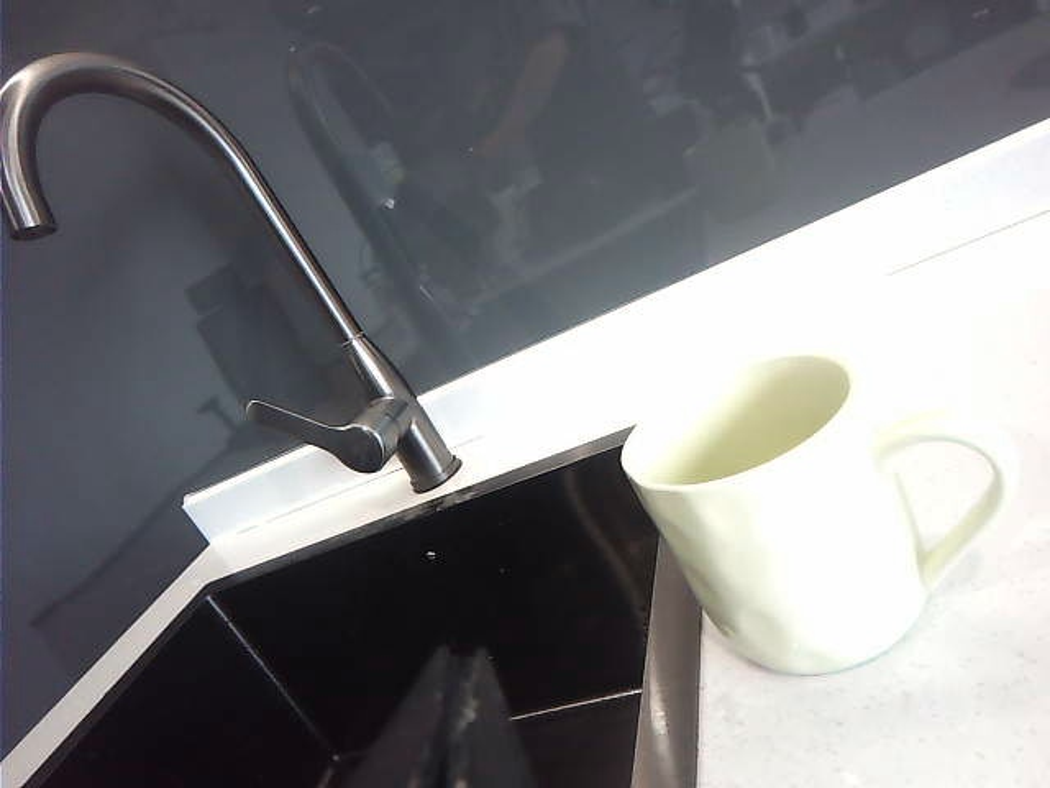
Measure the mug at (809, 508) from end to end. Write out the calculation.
Real span ≈ 10.6 cm
Edge pixels: (688, 579), (960, 420)
Span in pixels = sqrt((960 - 688)^2 + (579 - 420)^2) = 315 px
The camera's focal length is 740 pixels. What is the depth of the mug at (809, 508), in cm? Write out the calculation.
Distance = focal length * real span / span in pixels = 740 * 10.6 / 315 = 24.9 cm
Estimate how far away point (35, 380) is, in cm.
80.6
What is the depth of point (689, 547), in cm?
26.4
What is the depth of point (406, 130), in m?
0.605
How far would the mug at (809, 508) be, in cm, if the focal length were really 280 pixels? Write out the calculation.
Distance = focal length * real span / span in pixels = 280 * 10.6 / 315 = 9.4 cm
